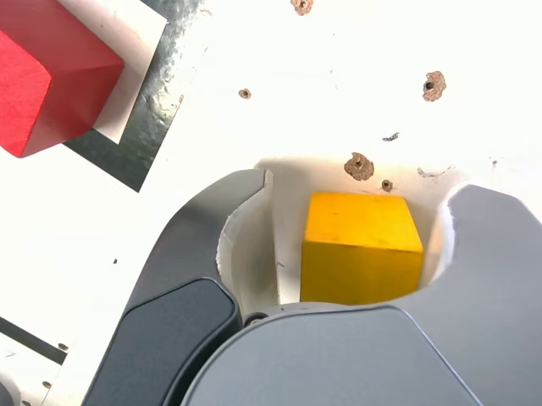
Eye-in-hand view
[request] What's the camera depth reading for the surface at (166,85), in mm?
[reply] Around 138 millimetres.
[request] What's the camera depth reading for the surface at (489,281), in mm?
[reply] Around 64 millimetres.
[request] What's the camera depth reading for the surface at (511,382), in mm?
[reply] Around 49 millimetres.
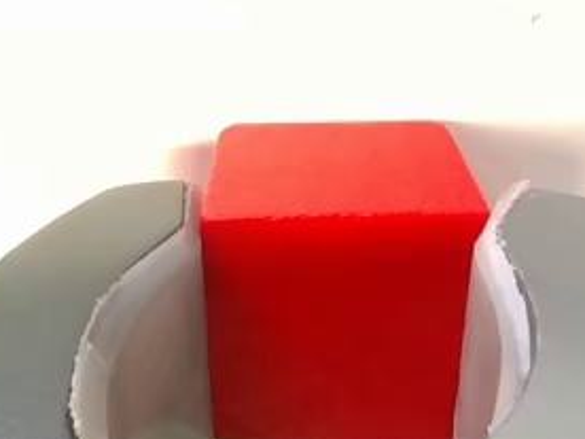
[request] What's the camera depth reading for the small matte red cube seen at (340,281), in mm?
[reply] Around 113 millimetres.
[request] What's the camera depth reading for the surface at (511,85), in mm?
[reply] Around 147 millimetres.
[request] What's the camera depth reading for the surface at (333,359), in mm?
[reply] Around 118 millimetres.
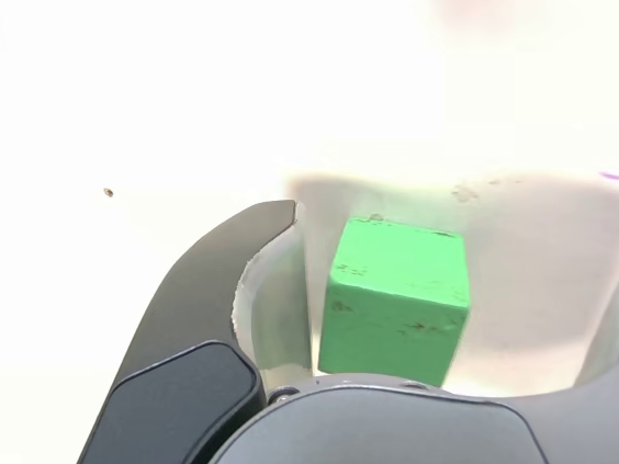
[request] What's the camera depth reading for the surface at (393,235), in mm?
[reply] Around 143 millimetres.
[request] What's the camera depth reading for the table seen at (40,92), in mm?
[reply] Around 160 millimetres.
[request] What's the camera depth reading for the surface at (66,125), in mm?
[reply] Around 165 millimetres.
